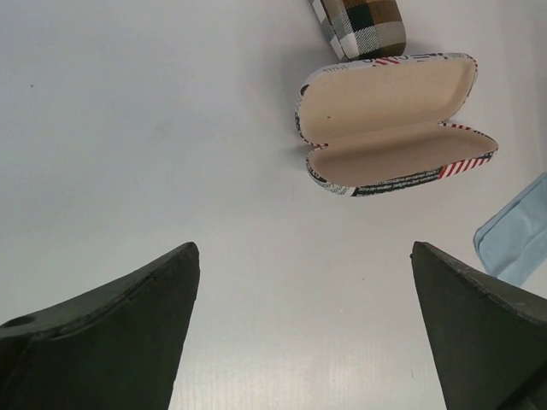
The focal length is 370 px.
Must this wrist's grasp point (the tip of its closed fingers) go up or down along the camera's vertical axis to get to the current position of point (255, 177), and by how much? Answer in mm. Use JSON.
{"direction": "up", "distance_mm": 38}

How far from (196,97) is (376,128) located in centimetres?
13.9

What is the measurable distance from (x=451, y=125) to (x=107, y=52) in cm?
27.1

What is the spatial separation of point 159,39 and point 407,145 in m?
0.196

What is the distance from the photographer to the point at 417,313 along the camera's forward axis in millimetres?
294

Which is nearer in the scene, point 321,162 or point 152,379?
point 152,379

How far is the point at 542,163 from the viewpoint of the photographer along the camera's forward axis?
350mm

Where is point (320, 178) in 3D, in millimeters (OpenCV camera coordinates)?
(31, -18, 242)

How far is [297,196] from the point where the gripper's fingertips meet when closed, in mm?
129

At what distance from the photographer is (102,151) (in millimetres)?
243

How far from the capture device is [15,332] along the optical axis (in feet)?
0.214

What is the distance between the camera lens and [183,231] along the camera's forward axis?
251 mm

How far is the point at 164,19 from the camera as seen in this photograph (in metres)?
0.261

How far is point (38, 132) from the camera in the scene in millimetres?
235

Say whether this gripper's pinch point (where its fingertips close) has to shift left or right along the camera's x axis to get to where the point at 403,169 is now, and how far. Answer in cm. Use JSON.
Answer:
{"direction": "right", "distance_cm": 7.7}

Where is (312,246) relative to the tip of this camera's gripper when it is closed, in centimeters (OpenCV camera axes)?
(1.6, 1.2, 12.6)

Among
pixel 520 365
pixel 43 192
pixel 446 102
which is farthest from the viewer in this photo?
pixel 446 102

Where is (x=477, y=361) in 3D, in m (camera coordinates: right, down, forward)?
(0.051, 0.040, 0.087)

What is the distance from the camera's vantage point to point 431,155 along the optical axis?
0.868ft

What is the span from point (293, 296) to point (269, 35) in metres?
0.196

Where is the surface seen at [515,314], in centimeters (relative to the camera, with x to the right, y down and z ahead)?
(5.1, 2.3, 7.2)

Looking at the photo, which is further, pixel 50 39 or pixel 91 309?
pixel 50 39

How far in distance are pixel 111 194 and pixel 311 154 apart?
13.5 cm

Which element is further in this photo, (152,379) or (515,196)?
(515,196)

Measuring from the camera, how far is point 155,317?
0.110 meters

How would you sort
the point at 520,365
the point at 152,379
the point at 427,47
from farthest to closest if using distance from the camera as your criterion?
the point at 427,47
the point at 152,379
the point at 520,365

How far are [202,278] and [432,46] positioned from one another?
11.08 inches
